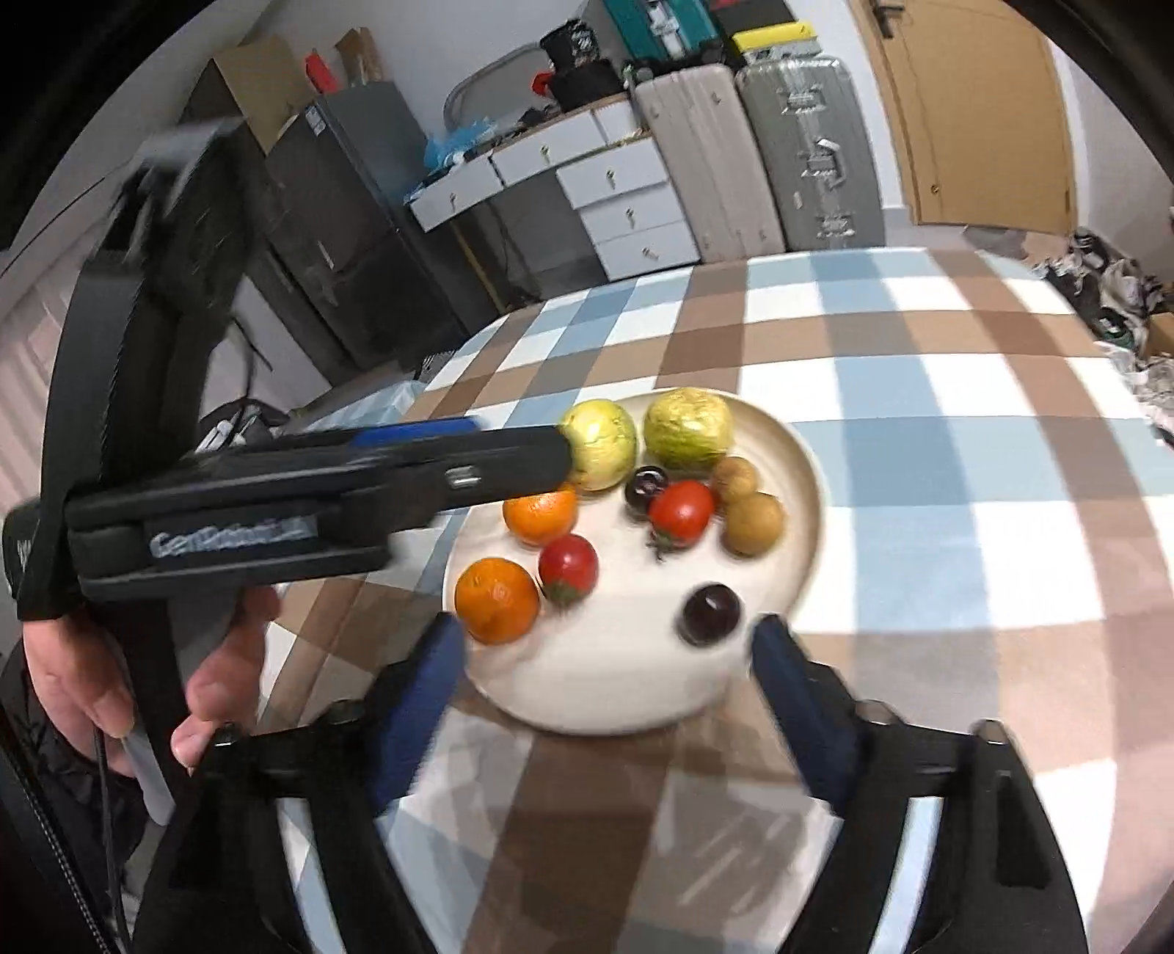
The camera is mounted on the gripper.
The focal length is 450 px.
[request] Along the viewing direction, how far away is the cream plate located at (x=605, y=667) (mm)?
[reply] It's roughly 197 mm from the lens.
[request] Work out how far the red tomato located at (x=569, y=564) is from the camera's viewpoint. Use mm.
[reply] About 211 mm.
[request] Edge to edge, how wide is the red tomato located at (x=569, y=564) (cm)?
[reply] Looks like 3 cm.
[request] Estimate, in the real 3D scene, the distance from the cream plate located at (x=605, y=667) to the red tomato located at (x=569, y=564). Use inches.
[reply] The distance is about 2 in.
